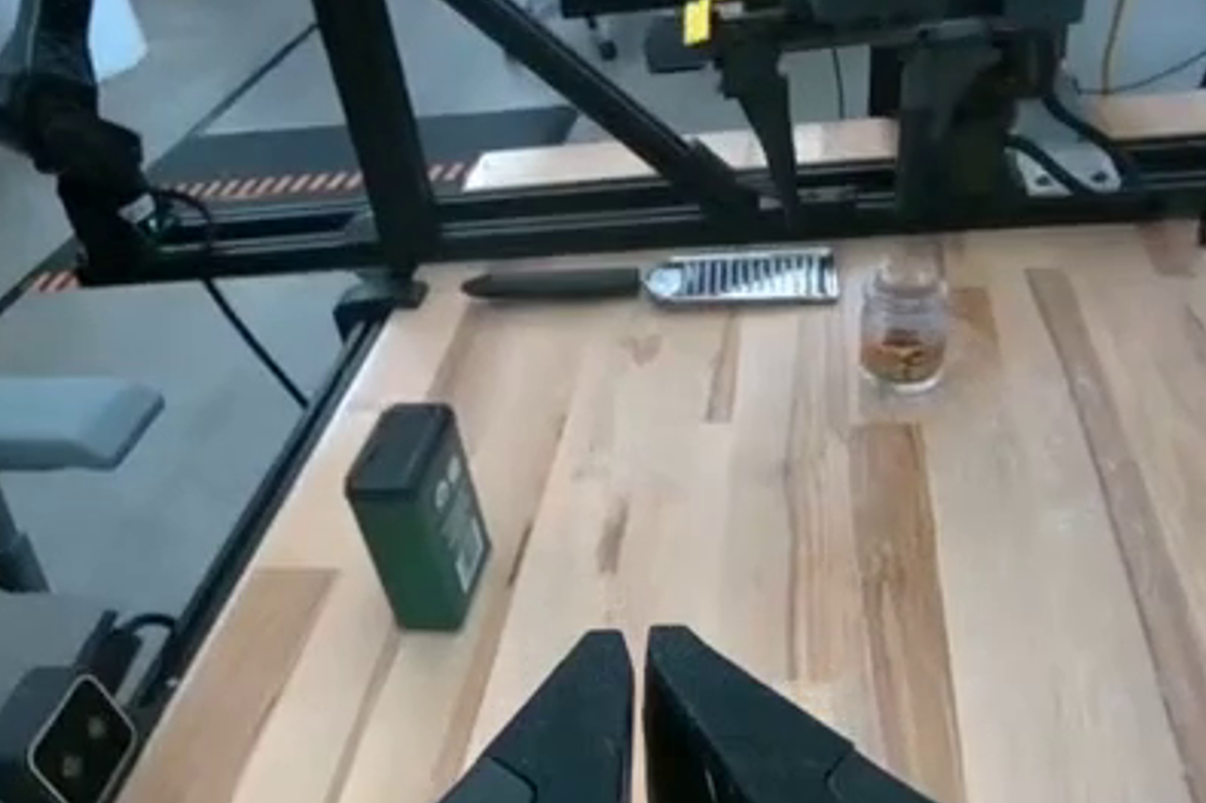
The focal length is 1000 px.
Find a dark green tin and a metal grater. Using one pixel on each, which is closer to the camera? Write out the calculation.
Dark green tin: at (416, 514), depth ≈ 38.5 cm
Metal grater: at (737, 276), depth ≈ 60.8 cm
Depths: 38.5 < 60.8
Closer: dark green tin
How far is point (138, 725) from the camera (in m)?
0.41
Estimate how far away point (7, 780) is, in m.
0.35
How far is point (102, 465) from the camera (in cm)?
64.8
